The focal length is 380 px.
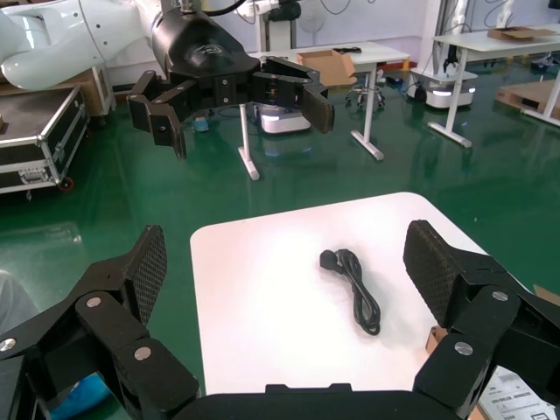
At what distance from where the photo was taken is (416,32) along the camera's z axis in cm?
407.0

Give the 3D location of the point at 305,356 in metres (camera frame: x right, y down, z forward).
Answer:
(0.040, 0.229, 0.596)

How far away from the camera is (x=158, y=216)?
7.450 feet

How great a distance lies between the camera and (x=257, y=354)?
60.0 cm

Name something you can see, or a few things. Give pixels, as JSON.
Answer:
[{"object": "cable", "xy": [360, 292]}]

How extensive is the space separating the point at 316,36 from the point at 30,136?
2.783 metres

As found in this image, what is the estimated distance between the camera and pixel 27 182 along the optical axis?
2.347 meters

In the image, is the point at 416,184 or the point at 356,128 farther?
the point at 356,128

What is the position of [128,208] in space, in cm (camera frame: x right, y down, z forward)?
(-95.7, -0.8, 235.3)

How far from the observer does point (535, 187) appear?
2.491 metres

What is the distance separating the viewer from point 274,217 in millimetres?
918

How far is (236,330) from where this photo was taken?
0.640m

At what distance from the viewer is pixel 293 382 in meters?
0.560

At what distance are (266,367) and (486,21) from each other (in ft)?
15.859

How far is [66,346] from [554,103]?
13.537 feet

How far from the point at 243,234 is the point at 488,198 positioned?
205.5 centimetres

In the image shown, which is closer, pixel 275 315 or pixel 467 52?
pixel 275 315

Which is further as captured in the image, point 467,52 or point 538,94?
point 538,94
